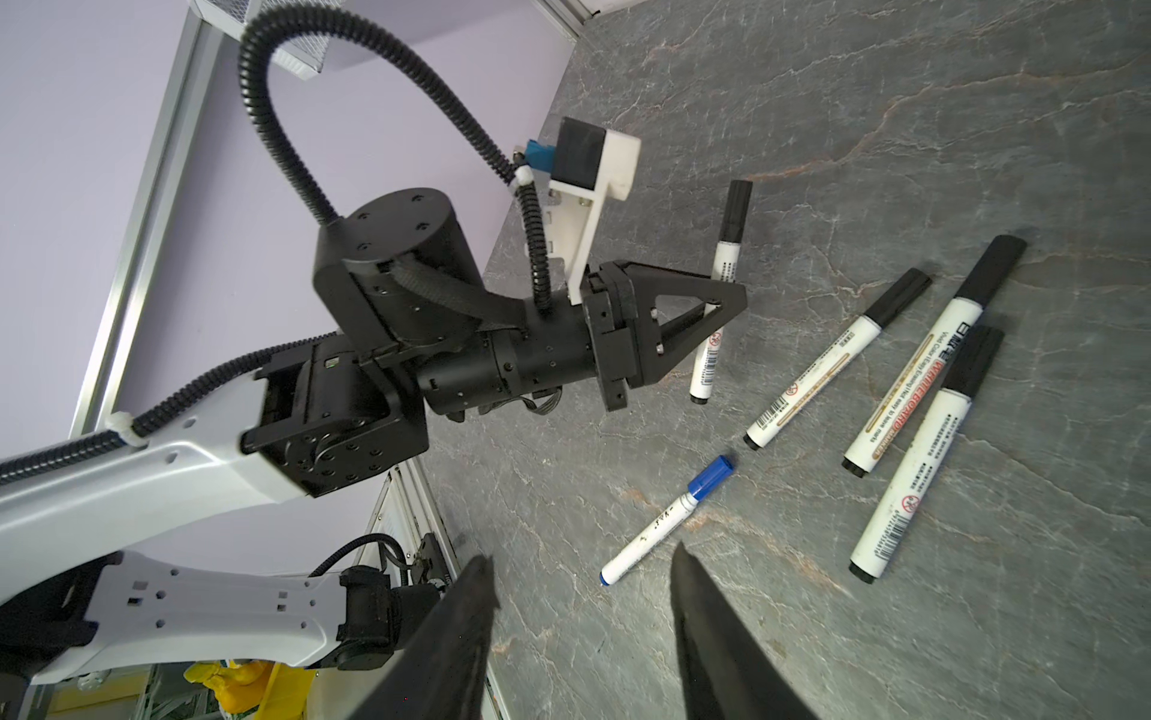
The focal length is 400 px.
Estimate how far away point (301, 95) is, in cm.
50.3
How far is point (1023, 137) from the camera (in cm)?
21.6
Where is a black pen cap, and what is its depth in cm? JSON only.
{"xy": [981, 343], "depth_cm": 20.2}
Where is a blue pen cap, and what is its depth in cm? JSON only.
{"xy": [717, 471], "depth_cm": 28.6}
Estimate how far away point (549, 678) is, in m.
0.368
